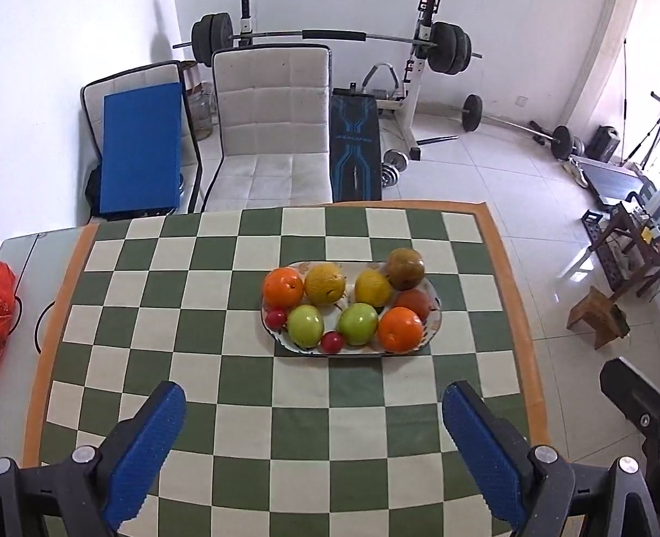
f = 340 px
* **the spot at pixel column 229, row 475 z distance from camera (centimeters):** 37
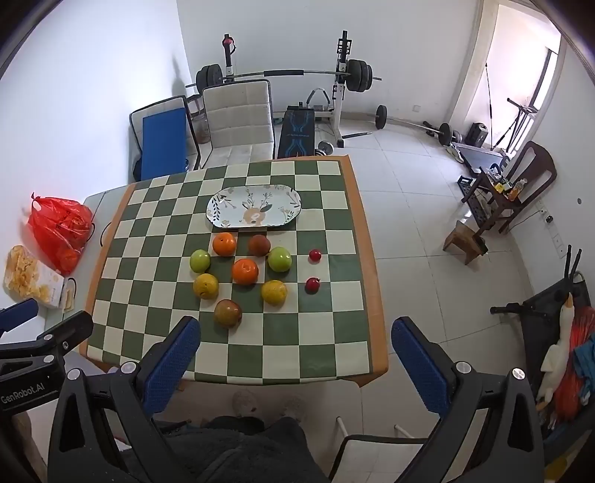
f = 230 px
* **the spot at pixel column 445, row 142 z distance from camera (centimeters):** 208
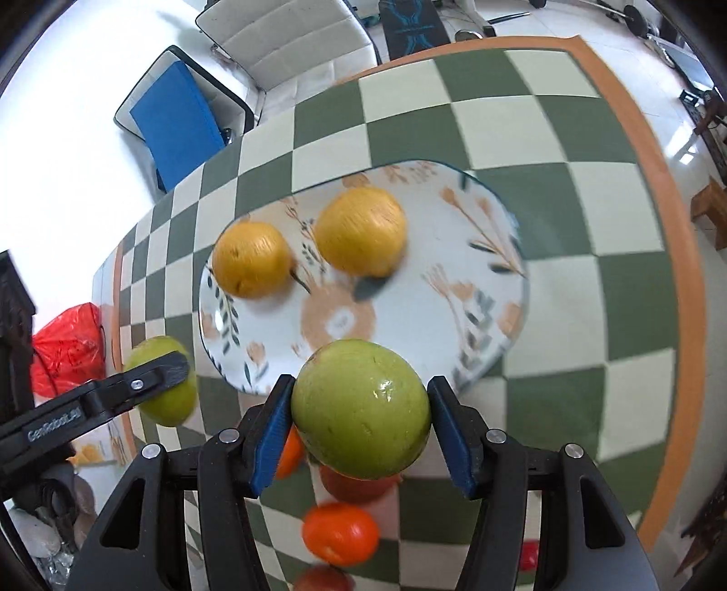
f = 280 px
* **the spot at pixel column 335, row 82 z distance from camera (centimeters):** 61
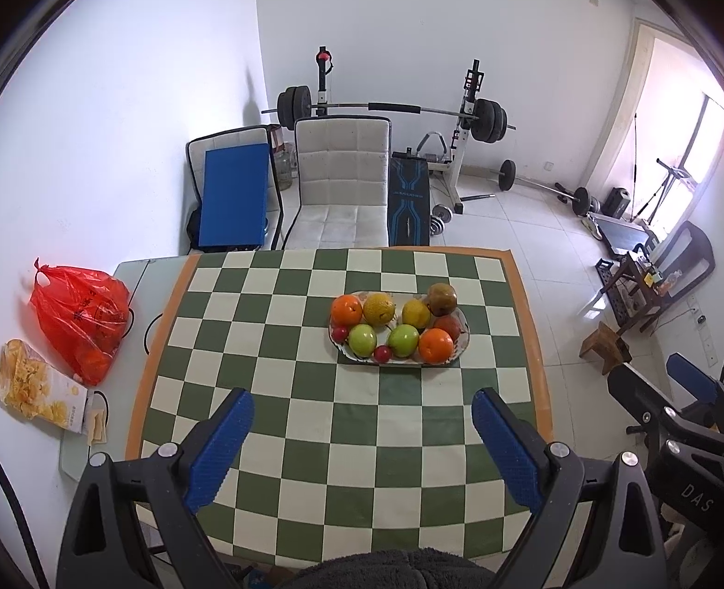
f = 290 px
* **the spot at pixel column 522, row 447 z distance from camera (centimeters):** 7
